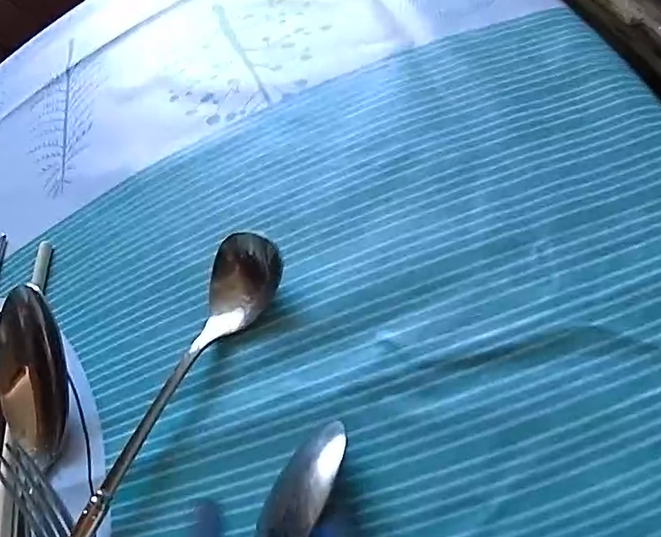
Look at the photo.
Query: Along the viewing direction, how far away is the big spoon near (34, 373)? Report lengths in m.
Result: roughly 0.152 m
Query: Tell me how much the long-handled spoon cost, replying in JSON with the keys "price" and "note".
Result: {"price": null, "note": "The price can't be told from the photo."}
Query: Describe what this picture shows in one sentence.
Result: Several metal spoons and a fork are seen on a table covered with a teal cloth with white stripes and a pale border decorated with plant designs.
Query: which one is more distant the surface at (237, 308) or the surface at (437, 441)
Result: the surface at (237, 308)
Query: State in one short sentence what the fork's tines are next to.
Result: The fork's tines are next to the bowl of a metal spoon at the left.
